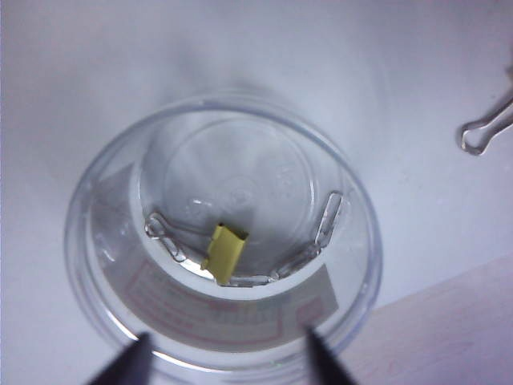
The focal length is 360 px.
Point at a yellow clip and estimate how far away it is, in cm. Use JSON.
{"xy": [227, 244], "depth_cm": 17.2}
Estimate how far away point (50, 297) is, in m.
0.19
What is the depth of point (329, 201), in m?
0.17
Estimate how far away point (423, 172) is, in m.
0.17
